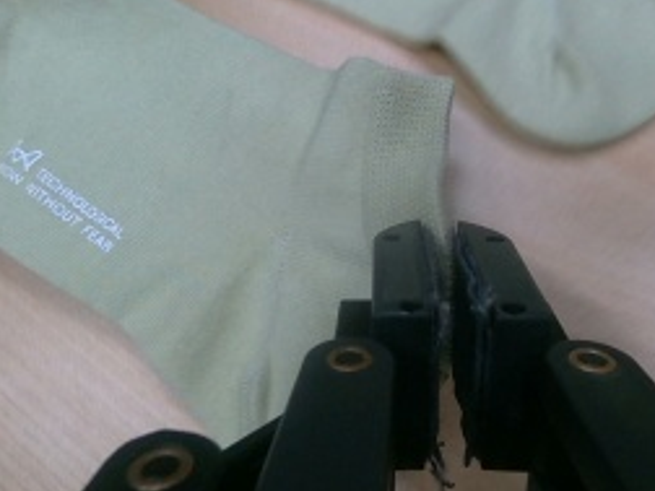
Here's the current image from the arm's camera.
Input: Which is the more faraway one, pixel 115,258 or pixel 183,66?
Output: pixel 183,66
Input: farther from camera: pixel 256,185 or pixel 502,466?
Output: pixel 256,185
Input: Please tell me the depth of pixel 536,487 as seen from the camera. Answer in mm. Number only.
Output: 71
Input: Which is the more distant of pixel 463,463 and pixel 3,172?
Output: pixel 3,172
